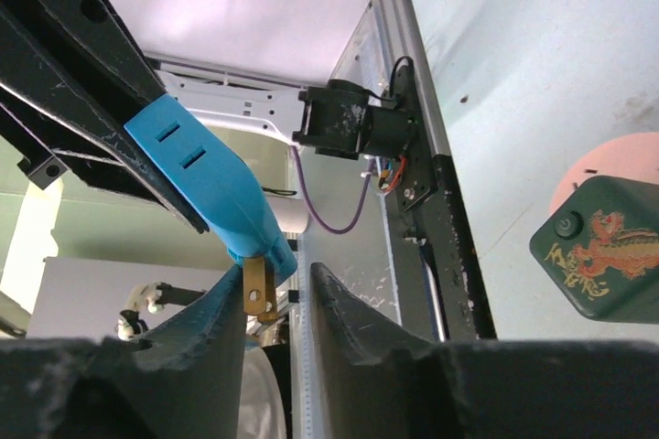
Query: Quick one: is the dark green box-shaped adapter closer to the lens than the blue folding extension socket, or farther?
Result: Farther
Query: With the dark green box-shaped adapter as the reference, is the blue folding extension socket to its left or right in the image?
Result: Left
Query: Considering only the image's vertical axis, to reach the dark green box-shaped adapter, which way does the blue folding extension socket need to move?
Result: Down
